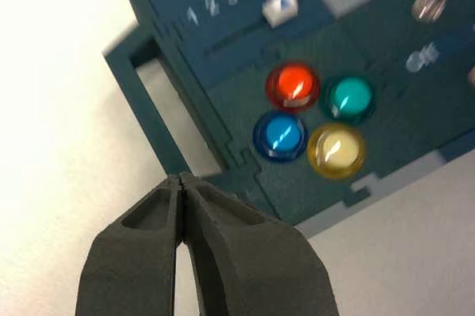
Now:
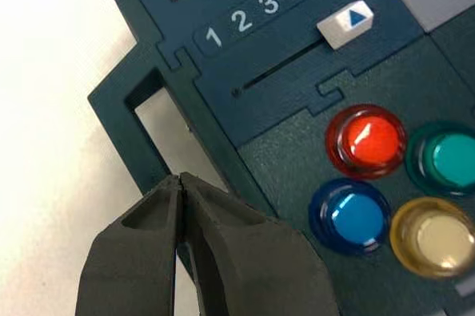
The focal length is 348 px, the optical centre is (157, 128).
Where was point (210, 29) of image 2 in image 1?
[191, 12]
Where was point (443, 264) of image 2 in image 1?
[341, 168]
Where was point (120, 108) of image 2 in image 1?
[126, 63]
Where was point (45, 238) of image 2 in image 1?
[62, 179]
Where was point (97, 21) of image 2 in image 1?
[112, 16]
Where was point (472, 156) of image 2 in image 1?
[360, 94]
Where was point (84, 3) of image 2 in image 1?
[103, 3]
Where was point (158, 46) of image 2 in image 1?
[155, 23]
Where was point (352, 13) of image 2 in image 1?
[282, 0]
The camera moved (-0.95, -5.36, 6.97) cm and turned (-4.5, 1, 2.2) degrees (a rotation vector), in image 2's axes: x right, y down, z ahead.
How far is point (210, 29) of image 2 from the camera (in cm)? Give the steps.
In image 1: (191, 12)
Lens distortion: small
Corrected for the turn = (191, 12) rotated by (4.5, -1, -2.2) degrees = (181, -20)
Parallax in y = -20 - 29 = -49 px
Pixels from centre = -20 - 128 = -148 px
Depth = (focal length · move down - pixels from centre · move ahead) / parallax = (348 · (-5.36) - (-148) · 6.97) / (-49) = (-1865.28 - (-1031.56)) / (-49) = -833.72 / (-49) = 17.0 cm
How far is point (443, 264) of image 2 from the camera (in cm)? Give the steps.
In image 1: (341, 168)
Lens distortion: small
Corrected for the turn = (341, 168) rotated by (4.5, -1, -2.2) degrees = (333, 133)
Parallax in y = 133 - 264 = -131 px
Pixels from centre = 133 - 128 = 5 px
Depth = (focal length · move down - pixels from centre · move ahead) / parallax = (348 · (-5.36) - 5 · 6.97) / (-131) = (-1865.28 - 34.85) / (-131) = -1900.13 / (-131) = 14.5 cm
